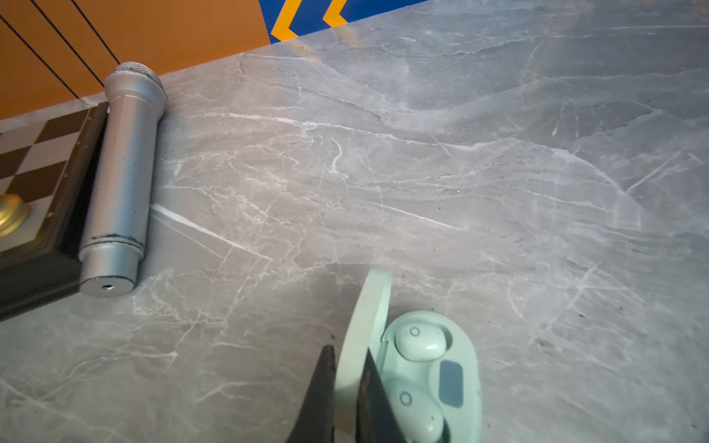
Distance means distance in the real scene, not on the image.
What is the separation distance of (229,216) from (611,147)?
29.6 centimetres

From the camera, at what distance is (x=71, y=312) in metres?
0.158

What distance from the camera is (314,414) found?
63 millimetres

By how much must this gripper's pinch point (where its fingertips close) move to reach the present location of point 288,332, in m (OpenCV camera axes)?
(-0.031, 0.010, 0.045)

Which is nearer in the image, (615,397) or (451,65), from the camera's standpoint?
(615,397)

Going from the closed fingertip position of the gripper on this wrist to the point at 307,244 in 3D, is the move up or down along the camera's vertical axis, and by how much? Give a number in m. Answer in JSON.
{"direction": "up", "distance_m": 0.033}

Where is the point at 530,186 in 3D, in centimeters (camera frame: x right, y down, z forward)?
(13.2, -2.0, 17.7)

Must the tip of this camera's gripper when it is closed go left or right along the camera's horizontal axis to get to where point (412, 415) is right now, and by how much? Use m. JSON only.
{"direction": "right", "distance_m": 0.024}

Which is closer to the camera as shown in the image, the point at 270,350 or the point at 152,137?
the point at 270,350

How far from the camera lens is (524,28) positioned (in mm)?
308

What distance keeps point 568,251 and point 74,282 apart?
0.312m

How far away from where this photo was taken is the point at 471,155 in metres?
0.199

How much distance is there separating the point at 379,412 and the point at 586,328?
0.129m

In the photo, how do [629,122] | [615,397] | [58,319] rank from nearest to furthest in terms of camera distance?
1. [615,397]
2. [58,319]
3. [629,122]

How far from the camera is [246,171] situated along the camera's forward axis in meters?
0.215

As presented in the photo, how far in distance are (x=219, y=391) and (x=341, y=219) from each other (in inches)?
4.49

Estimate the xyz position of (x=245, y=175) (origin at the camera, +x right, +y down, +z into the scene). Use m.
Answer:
(-0.086, -0.033, 0.212)

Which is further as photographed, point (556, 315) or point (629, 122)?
point (629, 122)

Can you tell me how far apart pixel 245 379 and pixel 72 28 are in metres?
0.436

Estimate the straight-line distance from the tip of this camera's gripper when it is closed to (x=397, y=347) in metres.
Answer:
0.026

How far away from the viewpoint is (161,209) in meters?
0.200

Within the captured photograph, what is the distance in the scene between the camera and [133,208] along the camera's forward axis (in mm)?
172

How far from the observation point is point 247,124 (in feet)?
0.831

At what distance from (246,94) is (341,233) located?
216 mm

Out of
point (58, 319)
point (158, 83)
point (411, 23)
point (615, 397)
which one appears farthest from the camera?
point (411, 23)

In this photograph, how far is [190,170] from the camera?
22.2 cm

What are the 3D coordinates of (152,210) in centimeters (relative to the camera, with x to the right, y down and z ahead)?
(-15.5, -0.4, 19.9)
